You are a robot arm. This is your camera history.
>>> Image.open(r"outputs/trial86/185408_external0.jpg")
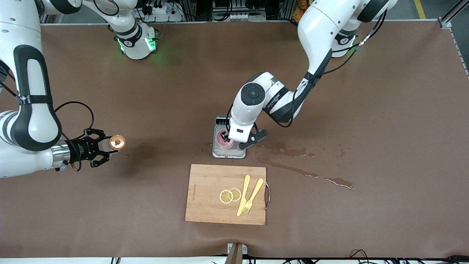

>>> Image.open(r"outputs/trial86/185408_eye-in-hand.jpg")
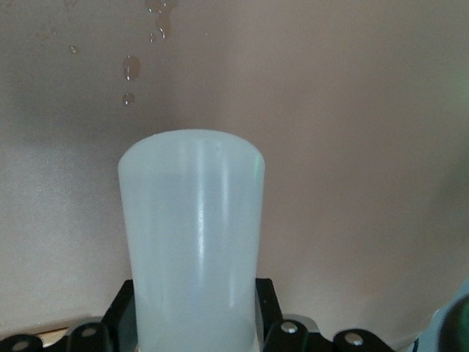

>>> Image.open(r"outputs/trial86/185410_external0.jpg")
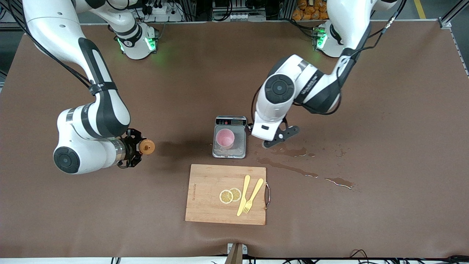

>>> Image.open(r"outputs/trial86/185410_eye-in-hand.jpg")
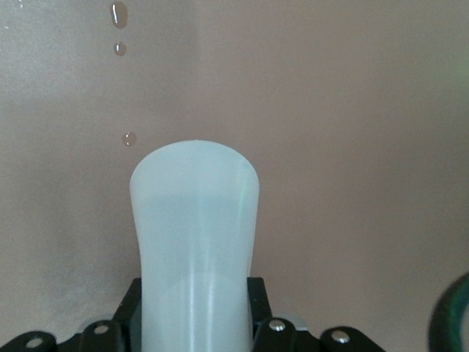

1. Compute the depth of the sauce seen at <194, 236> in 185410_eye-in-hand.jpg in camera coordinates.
140 millimetres
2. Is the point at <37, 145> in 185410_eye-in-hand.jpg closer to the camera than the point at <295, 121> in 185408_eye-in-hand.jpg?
yep
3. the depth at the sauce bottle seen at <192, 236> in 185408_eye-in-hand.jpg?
128 millimetres
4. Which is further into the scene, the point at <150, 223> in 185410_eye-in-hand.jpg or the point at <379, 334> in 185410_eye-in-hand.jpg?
the point at <379, 334> in 185410_eye-in-hand.jpg
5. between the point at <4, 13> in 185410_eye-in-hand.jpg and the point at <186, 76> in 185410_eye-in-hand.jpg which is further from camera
the point at <186, 76> in 185410_eye-in-hand.jpg
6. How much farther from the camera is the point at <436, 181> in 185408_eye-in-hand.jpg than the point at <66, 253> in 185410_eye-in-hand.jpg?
263 millimetres
